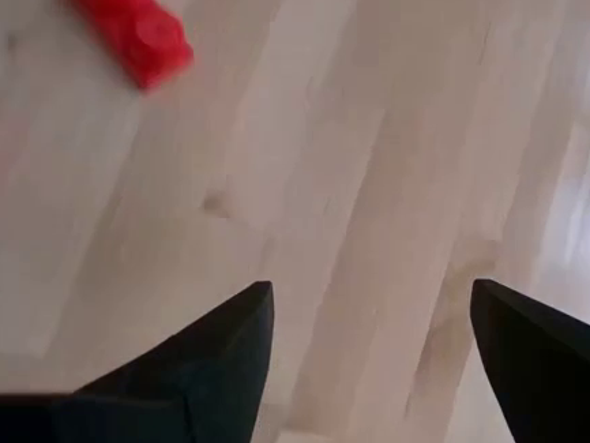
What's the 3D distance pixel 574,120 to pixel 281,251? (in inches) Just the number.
11.9
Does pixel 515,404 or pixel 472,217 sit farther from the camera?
pixel 472,217
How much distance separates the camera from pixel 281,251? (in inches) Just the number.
11.0
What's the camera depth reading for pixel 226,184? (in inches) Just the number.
10.4
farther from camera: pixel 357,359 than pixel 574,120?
no
